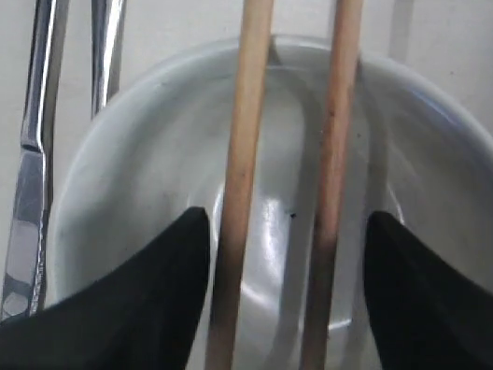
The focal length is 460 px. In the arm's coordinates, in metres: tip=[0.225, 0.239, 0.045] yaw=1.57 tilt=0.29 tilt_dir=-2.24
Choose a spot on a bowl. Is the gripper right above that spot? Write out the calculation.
Bowl: pixel (424, 163)
Where the gripper would land: (308, 198)
Error right in the image ≈ 0.038 m
Error up in the image ≈ 0.019 m
Image right, in the arm's axes = (cos(yaw), sin(yaw)) = (cos(1.57), sin(1.57)) = (0.001, 1.000)
Image up, in the arm's axes = (-sin(yaw), cos(yaw)) = (-1.000, 0.001)
Move = error right × image right + error up × image up = 0.038 × (0.001, 1.000) + 0.019 × (-1.000, 0.001) = (-0.019, 0.038) m
New position = tip + move = (0.225, 0.239) + (-0.019, 0.038) = (0.206, 0.277) m
Length of the move = √((-0.019)² + 0.038²) = 0.042 m
Lined up (within 0.02 m)? 0.042 ≥ 0.02, so no
